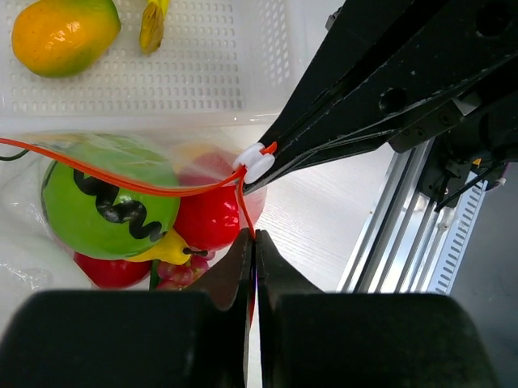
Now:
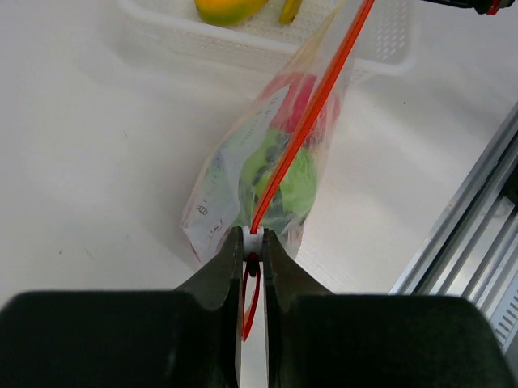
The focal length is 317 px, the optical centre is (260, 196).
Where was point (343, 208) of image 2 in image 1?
hidden
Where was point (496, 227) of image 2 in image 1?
[416, 224]
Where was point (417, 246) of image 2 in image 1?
[344, 267]
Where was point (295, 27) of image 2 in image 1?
[164, 51]
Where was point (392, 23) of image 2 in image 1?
[274, 39]
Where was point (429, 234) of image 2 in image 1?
[354, 251]
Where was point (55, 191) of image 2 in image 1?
out of view
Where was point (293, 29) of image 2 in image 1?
[163, 54]
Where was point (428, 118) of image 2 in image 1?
hidden
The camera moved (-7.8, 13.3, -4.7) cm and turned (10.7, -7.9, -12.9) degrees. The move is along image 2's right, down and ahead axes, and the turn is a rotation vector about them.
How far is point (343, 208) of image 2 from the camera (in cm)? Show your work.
Match in image 1: hidden, so can't triangulate
Depth by eye ≈ 42.4 cm
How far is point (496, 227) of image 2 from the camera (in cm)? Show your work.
Match in image 1: (416, 224)
Lens distortion: small
Without the rotation = (416, 224) rotated by (-10.7, 7.9, 12.9) degrees = (465, 335)
Shift in y = 335 - 227 = 108 px
Pixels from centre = 335 - 196 = 139 px
Depth = (focal length · move down - pixels from centre · move ahead) / shift = (317 · 13.3 - 139 · (-4.7)) / 108 = (4216.1 - (-653.3)) / 108 = 4869.4 / 108 = 45.1 cm
